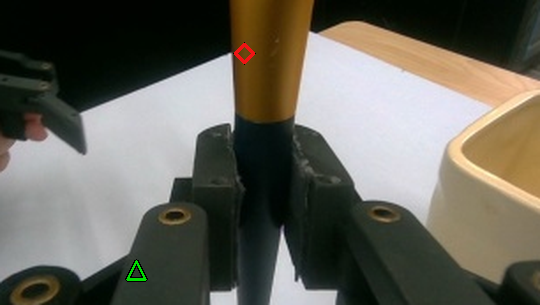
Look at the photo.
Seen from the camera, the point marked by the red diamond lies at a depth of 8.0cm.
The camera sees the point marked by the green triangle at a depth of 5.8cm.
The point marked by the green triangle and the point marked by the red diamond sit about 4.7cm from each other.
